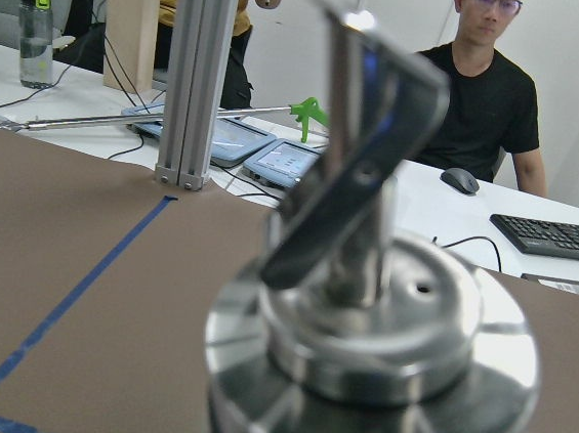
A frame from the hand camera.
The real-world distance between the point at column 375, row 202 and the point at column 54, row 230 is approximately 46.7 centimeters.
From the lens, the point at column 330, row 249 is about 13.2 centimeters away.
Depth-wise, of the point at column 54, row 230 and the point at column 224, row 295, the nearer is the point at column 224, row 295.
Looking through the camera, the point at column 294, row 310 is about 13.8 centimeters away.
Comparing the point at column 501, row 133 with the point at column 375, row 202, the object at greater depth is the point at column 501, row 133.
